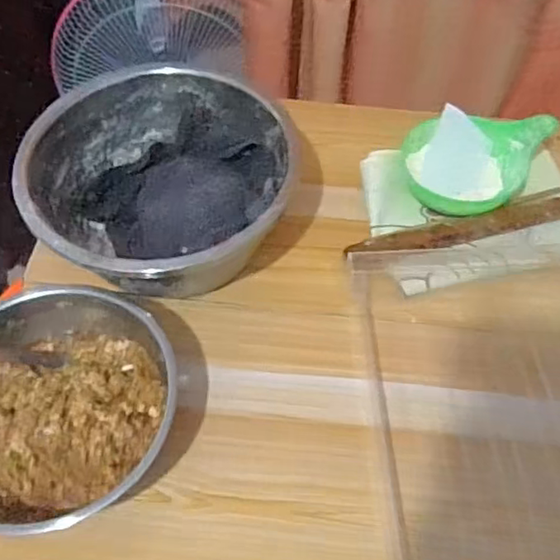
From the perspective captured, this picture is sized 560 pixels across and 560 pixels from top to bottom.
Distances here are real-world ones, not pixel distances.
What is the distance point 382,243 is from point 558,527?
335 millimetres

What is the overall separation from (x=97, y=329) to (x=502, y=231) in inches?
18.47

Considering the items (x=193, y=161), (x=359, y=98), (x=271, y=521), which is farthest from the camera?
(x=359, y=98)

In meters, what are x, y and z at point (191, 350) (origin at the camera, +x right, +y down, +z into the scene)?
(-0.094, 0.076, 0.617)

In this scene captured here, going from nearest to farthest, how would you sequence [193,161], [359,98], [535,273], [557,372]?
[557,372] < [535,273] < [193,161] < [359,98]

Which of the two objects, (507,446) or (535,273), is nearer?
(507,446)

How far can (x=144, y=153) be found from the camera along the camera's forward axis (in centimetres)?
75.8

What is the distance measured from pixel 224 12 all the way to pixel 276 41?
102mm

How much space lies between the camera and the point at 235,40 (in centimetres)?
109.7

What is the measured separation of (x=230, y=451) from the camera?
571 mm

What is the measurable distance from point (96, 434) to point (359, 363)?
0.277 meters

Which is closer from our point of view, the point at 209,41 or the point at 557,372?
the point at 557,372

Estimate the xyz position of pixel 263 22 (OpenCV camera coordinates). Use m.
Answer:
(-0.028, -0.449, 1.068)

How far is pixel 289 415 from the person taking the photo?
0.579 m

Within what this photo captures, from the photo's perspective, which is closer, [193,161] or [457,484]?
[457,484]

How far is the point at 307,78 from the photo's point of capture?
45.75 inches

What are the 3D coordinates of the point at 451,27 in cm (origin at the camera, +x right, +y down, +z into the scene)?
(30.7, -44.8, 108.2)

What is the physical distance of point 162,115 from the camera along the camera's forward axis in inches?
29.04

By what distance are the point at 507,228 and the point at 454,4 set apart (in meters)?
0.546

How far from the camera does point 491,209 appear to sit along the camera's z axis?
0.696 meters

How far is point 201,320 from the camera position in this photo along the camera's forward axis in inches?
25.67

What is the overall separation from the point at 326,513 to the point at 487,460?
0.547 ft

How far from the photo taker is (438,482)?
54.6 cm
